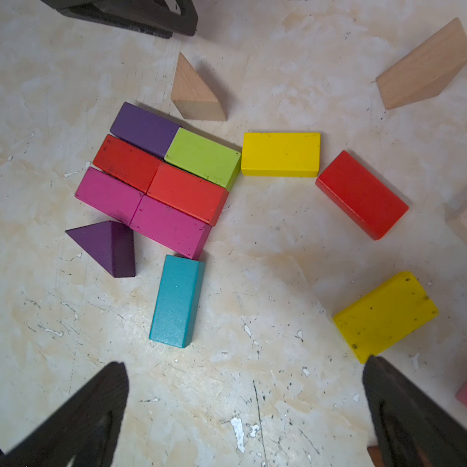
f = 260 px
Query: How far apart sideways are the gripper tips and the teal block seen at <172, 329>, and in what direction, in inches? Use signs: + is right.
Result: -2.2
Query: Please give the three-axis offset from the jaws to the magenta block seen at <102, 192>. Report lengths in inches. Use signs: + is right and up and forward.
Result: -4.9, 0.4, 6.0
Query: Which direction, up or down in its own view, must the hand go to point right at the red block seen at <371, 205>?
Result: up
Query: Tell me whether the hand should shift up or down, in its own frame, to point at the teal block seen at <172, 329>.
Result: down
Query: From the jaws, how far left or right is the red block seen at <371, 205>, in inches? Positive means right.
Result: 3.6
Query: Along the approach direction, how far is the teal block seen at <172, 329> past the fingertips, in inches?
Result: 3.2
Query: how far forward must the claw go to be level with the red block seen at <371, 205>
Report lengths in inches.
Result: 4.5
